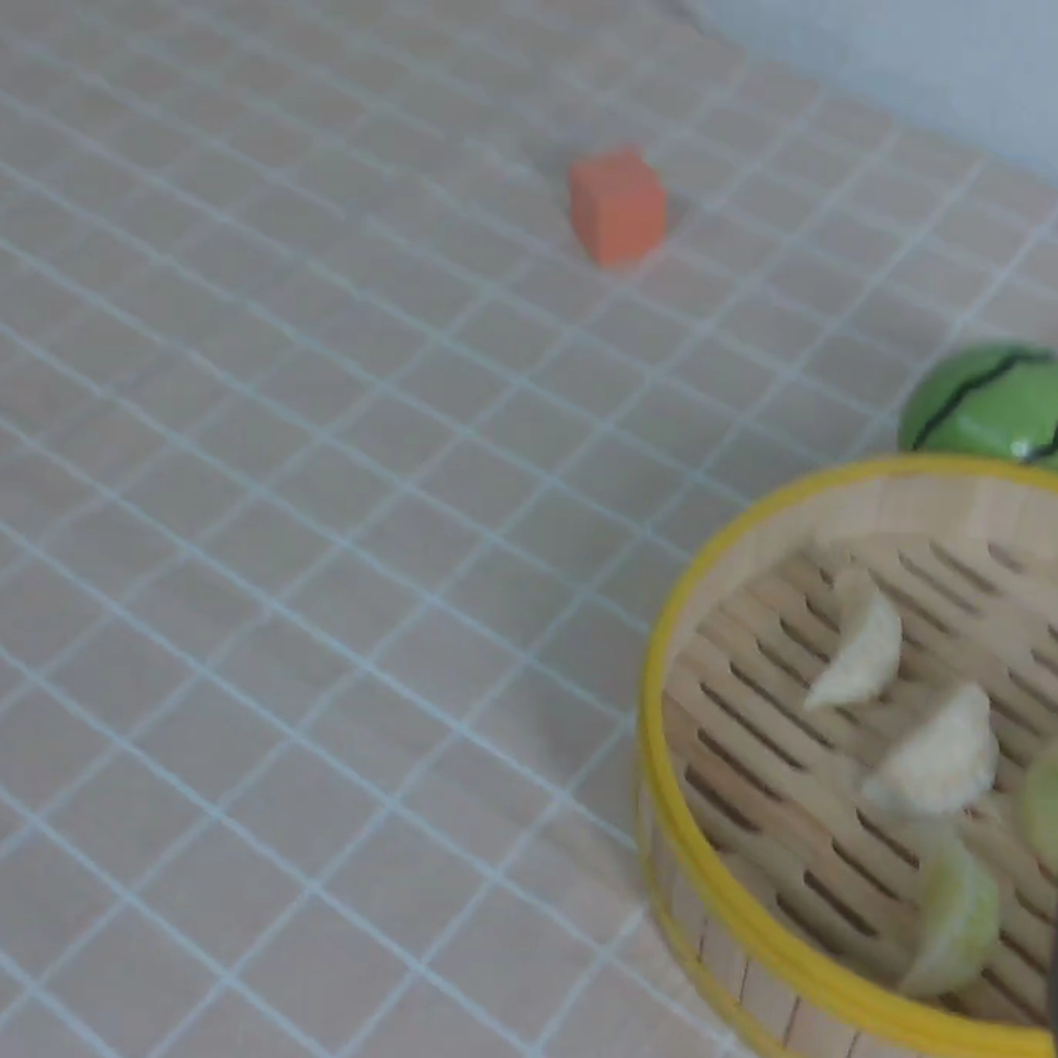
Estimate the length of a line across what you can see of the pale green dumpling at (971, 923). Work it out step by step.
Actual span ~ 2.3 cm
Edges: (923, 912), (999, 930)
Apparent span = sqrt((999 - 923)**2 + (930 - 912)**2) = 78 px
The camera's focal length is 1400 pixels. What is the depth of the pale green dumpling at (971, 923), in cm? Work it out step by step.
Depth = focal length * actual span / apparent span = 1400 * 2.3 / 78 = 41.3 cm
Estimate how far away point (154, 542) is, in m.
0.583
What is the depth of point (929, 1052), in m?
0.387
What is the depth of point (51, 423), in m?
0.628
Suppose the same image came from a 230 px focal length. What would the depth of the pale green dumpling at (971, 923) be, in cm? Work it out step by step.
Depth = focal length * actual span / apparent span = 230 * 2.3 / 78 = 6.8 cm
